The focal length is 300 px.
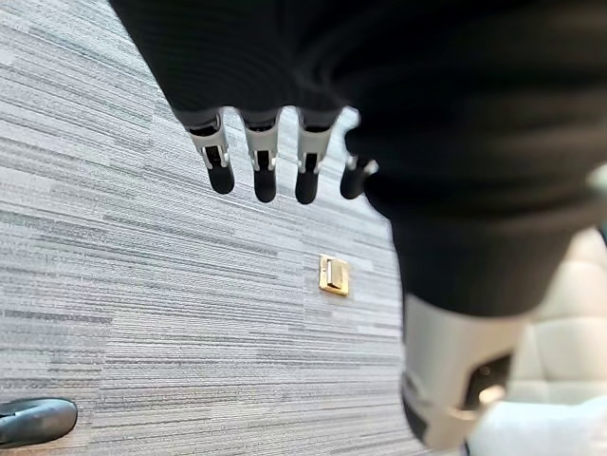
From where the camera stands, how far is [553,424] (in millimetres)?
885

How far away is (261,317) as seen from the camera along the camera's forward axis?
72.5cm

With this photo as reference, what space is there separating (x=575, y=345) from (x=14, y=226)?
60.43 inches

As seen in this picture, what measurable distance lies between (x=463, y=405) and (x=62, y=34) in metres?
0.953

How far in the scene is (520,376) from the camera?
1105 mm

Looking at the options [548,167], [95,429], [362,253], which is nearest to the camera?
[548,167]

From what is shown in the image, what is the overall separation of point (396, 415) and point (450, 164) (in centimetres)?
100.7

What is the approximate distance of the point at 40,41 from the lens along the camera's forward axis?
617 millimetres

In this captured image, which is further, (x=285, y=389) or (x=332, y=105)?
(x=285, y=389)

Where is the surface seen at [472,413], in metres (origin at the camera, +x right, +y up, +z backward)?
(0.044, -0.045, -0.080)

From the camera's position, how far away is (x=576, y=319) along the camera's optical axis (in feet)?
3.332

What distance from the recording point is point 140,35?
0.221 feet

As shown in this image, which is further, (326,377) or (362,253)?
(362,253)

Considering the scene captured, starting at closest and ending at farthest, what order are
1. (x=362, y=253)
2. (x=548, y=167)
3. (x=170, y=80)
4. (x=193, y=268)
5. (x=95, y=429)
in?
(x=548, y=167), (x=170, y=80), (x=95, y=429), (x=193, y=268), (x=362, y=253)

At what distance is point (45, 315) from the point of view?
1.673 ft

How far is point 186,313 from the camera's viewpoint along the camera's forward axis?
0.633m

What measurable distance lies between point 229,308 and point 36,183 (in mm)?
437

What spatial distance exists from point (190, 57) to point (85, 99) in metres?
0.775

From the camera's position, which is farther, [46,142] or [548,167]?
[46,142]

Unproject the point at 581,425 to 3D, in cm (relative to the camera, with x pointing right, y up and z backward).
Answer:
(78.3, -51.4, -84.2)

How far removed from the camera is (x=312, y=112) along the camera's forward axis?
0.107m

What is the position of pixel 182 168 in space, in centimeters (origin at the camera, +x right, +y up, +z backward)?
(-30.1, 18.4, -71.1)

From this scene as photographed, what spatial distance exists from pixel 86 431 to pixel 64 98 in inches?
25.34
